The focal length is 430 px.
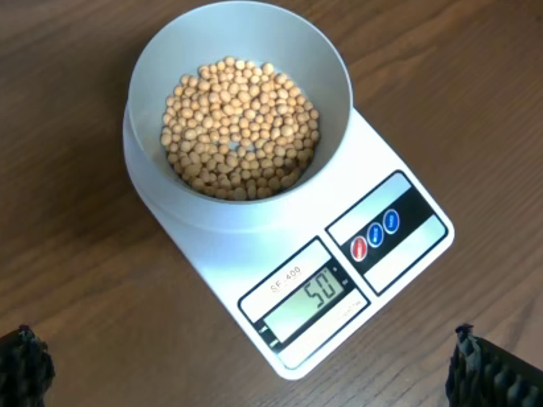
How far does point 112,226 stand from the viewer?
288mm

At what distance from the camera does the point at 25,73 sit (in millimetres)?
312

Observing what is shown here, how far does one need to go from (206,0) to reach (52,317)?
0.858 ft

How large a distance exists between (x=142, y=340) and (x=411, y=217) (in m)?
0.19

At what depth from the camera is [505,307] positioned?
296 millimetres

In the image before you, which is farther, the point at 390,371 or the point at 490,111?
the point at 490,111

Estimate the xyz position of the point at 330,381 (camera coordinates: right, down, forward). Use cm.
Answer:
(3.8, 11.4, 27.5)

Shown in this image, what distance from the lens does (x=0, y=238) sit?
280mm

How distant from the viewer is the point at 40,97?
0.31 meters

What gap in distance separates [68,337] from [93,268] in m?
0.05

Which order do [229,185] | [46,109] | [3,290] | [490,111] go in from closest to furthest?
[229,185]
[3,290]
[46,109]
[490,111]

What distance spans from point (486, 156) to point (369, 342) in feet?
0.54

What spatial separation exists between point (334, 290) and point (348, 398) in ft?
0.23

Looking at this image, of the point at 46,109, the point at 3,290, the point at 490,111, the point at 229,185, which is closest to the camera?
the point at 229,185

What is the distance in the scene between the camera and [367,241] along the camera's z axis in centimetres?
28.2

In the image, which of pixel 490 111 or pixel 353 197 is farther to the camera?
pixel 490 111

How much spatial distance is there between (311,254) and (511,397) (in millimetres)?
196

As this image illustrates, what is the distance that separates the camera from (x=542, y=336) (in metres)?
0.29

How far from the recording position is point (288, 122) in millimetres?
265

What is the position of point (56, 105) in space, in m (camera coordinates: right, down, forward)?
(-0.158, -0.072, 0.308)

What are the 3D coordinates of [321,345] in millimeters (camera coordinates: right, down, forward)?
(31, 88, 266)

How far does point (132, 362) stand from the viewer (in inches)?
10.53

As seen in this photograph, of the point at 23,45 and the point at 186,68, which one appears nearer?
the point at 186,68
